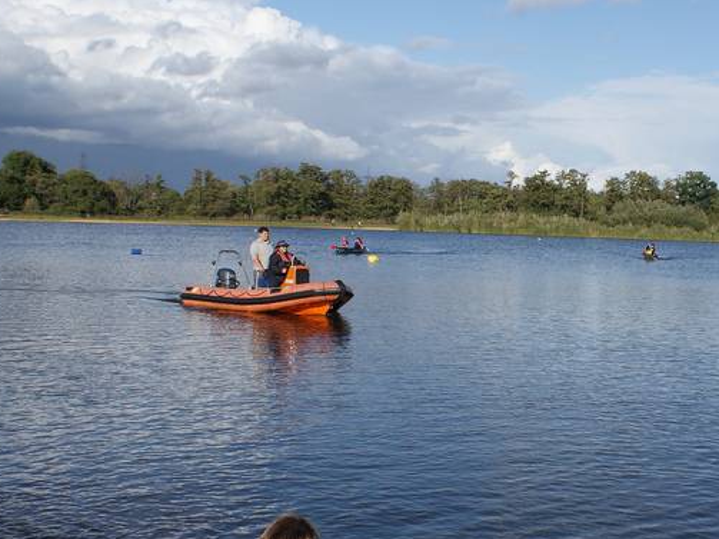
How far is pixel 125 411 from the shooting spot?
15.0m

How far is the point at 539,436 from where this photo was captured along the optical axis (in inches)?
534

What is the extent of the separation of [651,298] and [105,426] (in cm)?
2776

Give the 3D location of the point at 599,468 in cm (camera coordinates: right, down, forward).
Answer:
(294, 244, 1194)

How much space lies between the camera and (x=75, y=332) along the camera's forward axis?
77.9 ft

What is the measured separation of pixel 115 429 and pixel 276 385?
4.22m

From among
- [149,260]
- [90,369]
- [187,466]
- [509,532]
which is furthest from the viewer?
[149,260]

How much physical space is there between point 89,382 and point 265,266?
10.1 meters

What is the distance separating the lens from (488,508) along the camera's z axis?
33.5ft

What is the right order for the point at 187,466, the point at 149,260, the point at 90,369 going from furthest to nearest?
1. the point at 149,260
2. the point at 90,369
3. the point at 187,466

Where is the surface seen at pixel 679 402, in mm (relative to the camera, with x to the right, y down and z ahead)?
(5320, 2216, 16066)

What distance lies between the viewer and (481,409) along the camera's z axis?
1529 centimetres

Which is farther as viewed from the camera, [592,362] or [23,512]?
[592,362]

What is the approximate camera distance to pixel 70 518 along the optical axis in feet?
32.7

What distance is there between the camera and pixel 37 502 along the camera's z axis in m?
10.5

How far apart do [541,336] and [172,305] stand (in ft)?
38.9

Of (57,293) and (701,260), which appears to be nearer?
(57,293)

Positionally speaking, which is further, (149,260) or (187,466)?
(149,260)

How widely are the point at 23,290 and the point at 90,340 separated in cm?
1283

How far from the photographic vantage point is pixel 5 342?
21762mm

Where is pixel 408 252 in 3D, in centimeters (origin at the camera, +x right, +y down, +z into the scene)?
(347, -118, 7026)

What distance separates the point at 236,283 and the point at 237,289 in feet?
1.22

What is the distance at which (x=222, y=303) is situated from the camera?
1097 inches
